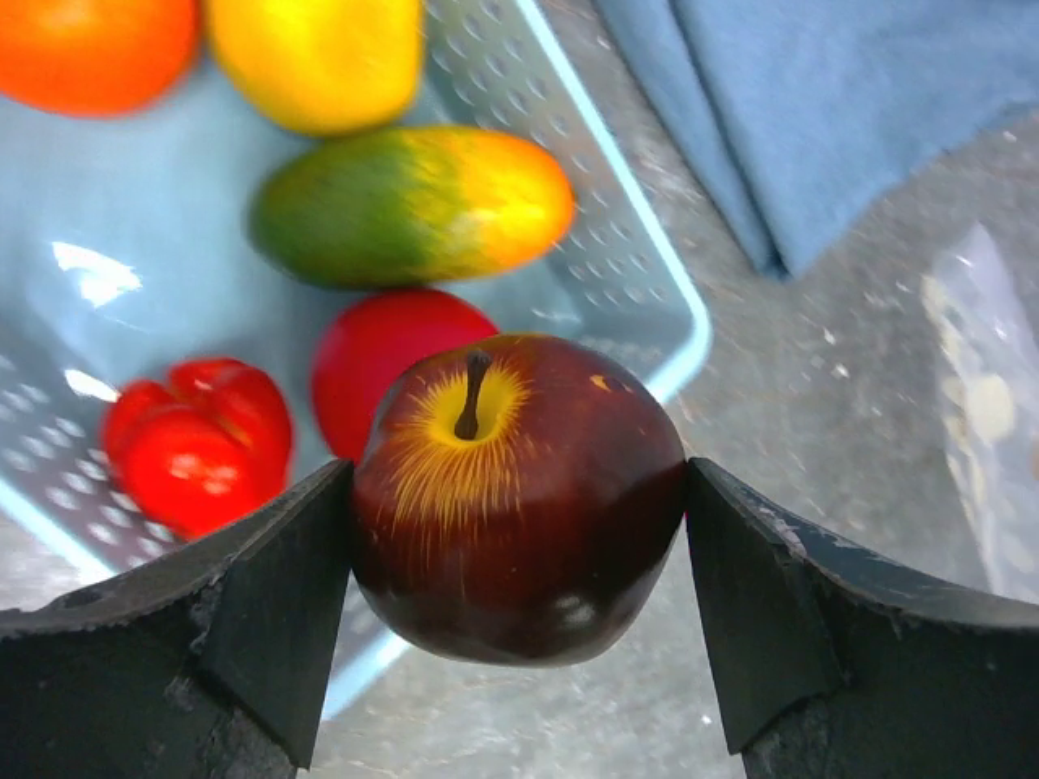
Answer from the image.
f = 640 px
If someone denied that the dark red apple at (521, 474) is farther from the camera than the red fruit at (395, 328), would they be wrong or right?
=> right
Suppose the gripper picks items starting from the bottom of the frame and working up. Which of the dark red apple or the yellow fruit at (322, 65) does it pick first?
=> the dark red apple
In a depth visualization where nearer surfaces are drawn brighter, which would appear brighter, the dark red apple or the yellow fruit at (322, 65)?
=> the dark red apple
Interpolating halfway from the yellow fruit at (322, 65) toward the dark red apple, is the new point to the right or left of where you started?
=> right
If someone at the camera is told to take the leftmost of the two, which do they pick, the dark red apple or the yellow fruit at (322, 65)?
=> the yellow fruit
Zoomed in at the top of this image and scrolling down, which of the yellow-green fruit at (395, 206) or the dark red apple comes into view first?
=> the yellow-green fruit
